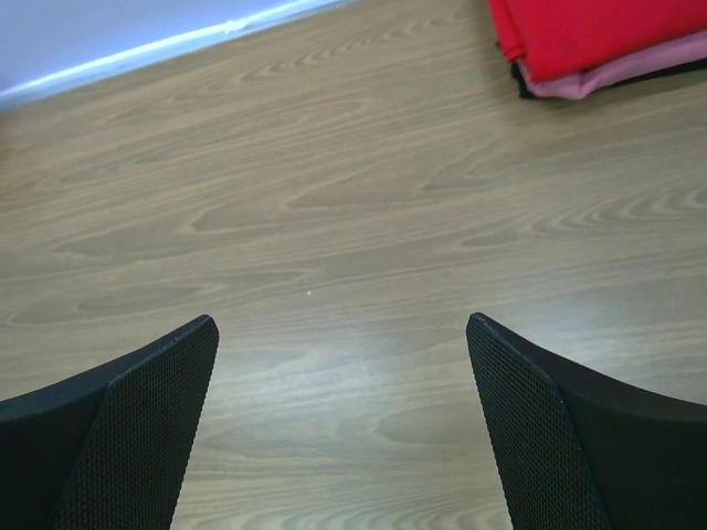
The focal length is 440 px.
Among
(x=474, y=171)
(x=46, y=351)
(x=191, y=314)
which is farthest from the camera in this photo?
(x=46, y=351)

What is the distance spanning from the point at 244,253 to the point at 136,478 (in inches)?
13.38

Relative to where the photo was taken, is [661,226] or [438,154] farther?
[438,154]

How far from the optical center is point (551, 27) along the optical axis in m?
0.318

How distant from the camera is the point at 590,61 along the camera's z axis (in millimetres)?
315

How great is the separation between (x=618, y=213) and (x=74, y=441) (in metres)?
0.373

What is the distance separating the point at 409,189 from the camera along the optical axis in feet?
1.294

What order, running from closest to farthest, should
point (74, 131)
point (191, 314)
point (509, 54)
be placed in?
point (509, 54) < point (191, 314) < point (74, 131)

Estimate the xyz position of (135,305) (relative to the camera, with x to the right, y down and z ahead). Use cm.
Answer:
(-22.8, 3.9, 44.5)

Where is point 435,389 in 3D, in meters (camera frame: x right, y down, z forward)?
(0.062, 0.096, 0.340)

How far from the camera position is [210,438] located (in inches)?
14.99

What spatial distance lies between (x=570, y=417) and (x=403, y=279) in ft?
0.965

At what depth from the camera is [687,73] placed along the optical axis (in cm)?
35.3

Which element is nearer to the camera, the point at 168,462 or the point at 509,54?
the point at 168,462

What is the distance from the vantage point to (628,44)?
1.012ft

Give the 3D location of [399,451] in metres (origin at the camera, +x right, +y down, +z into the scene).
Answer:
(0.033, 0.142, 0.334)

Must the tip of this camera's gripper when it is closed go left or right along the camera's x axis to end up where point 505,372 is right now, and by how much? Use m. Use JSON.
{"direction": "right", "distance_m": 0.045}

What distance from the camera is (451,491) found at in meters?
0.316

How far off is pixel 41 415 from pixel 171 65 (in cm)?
56.7

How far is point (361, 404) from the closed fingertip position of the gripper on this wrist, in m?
0.223

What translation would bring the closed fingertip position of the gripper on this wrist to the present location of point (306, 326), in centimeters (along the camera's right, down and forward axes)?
(-3.8, 3.3, 23.6)

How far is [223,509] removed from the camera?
36.0cm

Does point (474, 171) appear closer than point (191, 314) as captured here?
Yes

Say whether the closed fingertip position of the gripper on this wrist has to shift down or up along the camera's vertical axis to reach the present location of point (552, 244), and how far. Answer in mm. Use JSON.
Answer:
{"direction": "up", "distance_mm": 38}

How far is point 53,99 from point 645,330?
730mm

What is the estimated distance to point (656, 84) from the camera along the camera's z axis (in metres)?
0.358

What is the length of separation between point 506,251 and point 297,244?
187 millimetres
